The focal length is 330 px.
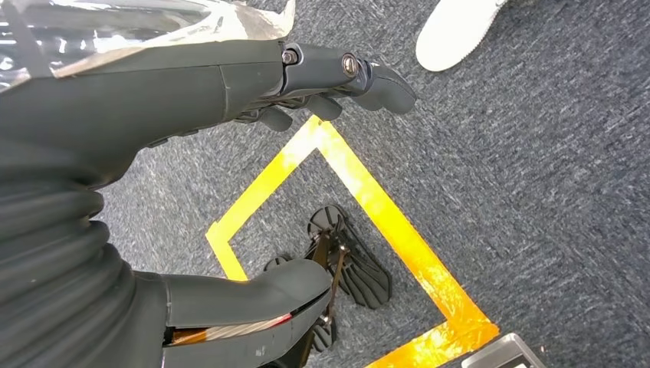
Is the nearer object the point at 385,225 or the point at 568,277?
the point at 568,277

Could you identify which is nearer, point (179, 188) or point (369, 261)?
point (369, 261)

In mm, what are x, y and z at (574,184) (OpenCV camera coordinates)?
(383, -3, 504)

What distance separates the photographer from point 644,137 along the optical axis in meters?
0.465

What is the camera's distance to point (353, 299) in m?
0.678

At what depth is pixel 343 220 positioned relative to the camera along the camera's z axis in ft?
2.272

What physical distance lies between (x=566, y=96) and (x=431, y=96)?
20.6 cm

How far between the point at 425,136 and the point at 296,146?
292mm

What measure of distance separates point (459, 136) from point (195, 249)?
29.57 inches

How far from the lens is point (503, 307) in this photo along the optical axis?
553mm

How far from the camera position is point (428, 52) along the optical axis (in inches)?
23.72

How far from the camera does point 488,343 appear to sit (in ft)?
1.850

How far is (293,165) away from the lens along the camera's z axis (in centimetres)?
76.8

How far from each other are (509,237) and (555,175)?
0.121m

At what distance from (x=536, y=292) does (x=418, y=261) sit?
0.194m

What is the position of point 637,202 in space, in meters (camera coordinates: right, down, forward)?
(0.445, 0.022, 0.469)

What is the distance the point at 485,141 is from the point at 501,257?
0.198 metres

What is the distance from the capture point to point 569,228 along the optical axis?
0.508 meters

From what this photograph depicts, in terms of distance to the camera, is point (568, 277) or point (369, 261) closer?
point (568, 277)

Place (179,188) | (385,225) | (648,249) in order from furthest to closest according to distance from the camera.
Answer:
(179,188) > (385,225) > (648,249)

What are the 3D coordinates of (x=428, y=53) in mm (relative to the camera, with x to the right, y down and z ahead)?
(189, -242, 603)

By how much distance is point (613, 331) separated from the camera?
0.482 m

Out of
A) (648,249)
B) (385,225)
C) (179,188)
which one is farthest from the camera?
(179,188)
